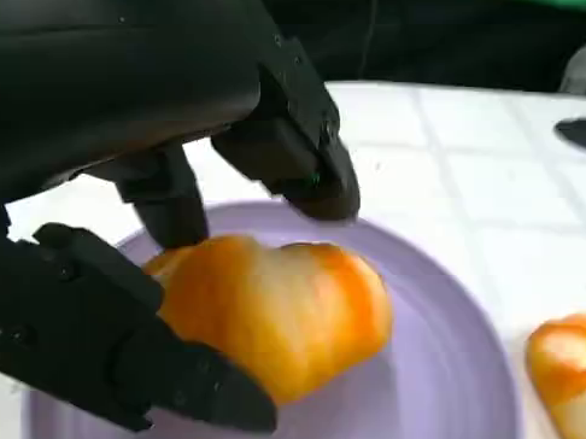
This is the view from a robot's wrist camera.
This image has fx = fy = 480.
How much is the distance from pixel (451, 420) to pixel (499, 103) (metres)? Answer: Approx. 0.358 metres
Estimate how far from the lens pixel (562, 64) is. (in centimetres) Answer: Approx. 63.7 centimetres
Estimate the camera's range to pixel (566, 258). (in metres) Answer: Approx. 0.300 metres
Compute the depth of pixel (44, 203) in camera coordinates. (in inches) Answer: Approx. 11.7 inches
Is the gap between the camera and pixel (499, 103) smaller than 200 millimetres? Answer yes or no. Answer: No
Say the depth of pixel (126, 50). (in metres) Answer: Approx. 0.067 metres
